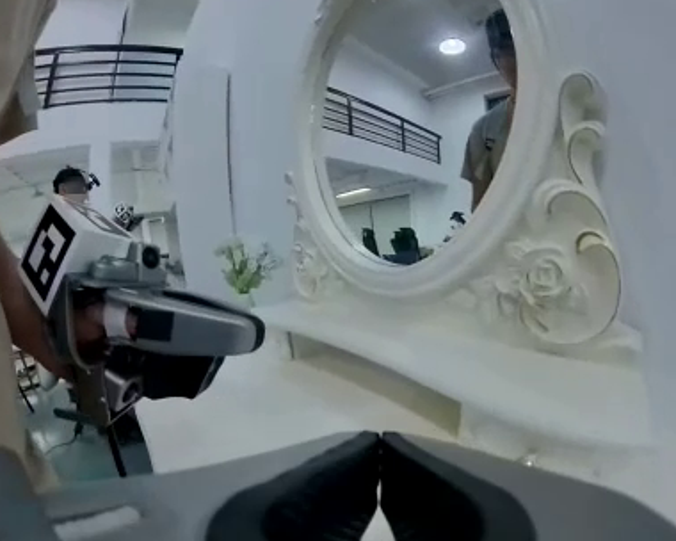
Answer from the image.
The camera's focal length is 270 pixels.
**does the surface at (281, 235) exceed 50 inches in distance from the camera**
No.

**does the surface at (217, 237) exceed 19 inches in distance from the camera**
Yes.

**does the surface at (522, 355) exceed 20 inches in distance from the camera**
No.

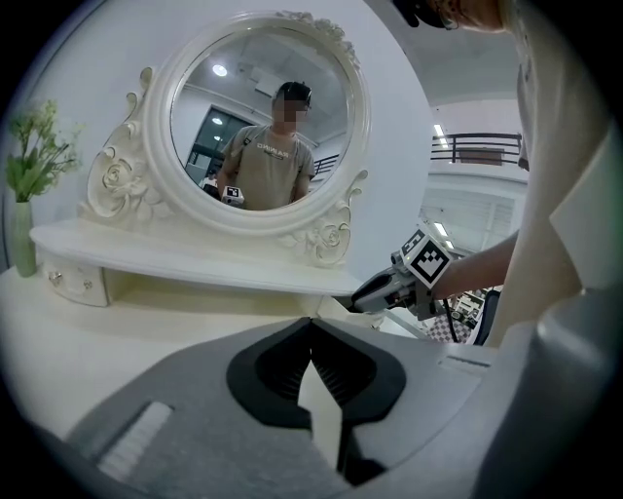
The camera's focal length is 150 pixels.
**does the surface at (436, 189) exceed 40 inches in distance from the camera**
Yes.

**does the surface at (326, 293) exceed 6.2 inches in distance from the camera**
Yes.

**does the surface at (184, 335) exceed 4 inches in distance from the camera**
Yes.

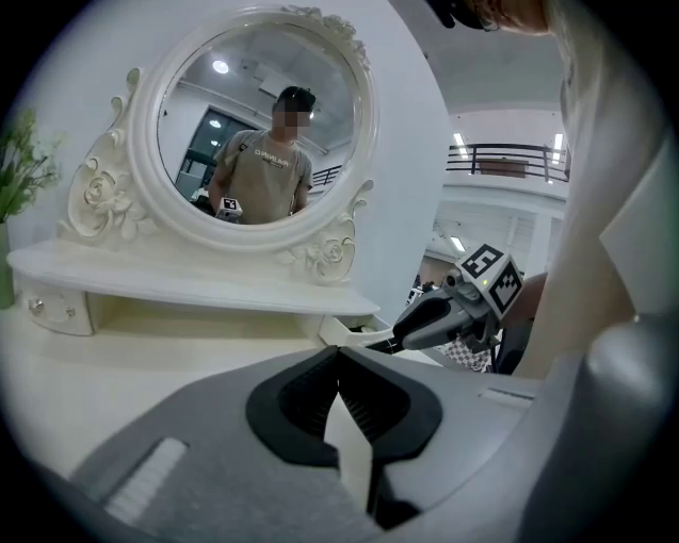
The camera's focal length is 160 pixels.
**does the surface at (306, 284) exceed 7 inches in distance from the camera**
Yes.

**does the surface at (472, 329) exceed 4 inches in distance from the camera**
Yes.

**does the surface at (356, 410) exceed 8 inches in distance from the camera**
No.

